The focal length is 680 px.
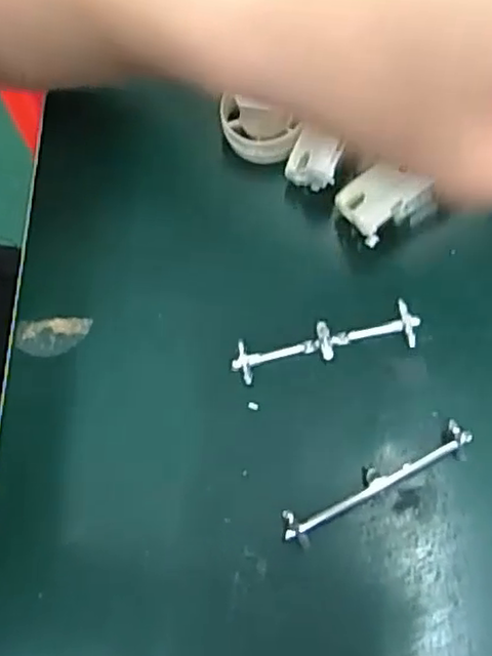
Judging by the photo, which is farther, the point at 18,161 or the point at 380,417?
the point at 18,161

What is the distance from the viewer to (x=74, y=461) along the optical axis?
0.26 metres

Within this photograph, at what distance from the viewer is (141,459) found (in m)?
0.26

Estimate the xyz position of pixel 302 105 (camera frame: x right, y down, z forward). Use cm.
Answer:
(1.6, -6.1, 18.7)

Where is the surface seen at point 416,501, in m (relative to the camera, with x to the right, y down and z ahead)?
(0.060, 0.062, 0.237)

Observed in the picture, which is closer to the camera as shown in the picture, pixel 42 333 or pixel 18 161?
pixel 42 333

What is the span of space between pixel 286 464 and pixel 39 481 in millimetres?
92

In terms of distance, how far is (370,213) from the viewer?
10.22 inches

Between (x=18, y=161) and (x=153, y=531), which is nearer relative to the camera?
(x=153, y=531)

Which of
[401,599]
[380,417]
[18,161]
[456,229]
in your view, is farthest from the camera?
[18,161]

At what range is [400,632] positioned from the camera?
0.22m

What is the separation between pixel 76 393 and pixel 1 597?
78mm

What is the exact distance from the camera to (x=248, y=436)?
25.4cm

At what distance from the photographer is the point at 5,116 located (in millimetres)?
470

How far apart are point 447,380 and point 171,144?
15.9 centimetres

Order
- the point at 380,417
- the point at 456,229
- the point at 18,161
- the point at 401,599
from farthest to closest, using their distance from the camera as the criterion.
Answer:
the point at 18,161 > the point at 456,229 > the point at 380,417 > the point at 401,599

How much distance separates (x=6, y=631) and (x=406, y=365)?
17.4cm

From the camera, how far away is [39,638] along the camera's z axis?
0.791ft

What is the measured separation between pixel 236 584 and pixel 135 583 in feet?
0.12

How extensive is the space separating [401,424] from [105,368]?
11.7 cm

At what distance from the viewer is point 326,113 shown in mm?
183

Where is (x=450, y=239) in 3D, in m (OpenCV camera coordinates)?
(0.083, -0.036, 0.272)

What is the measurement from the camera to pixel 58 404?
10.52 inches
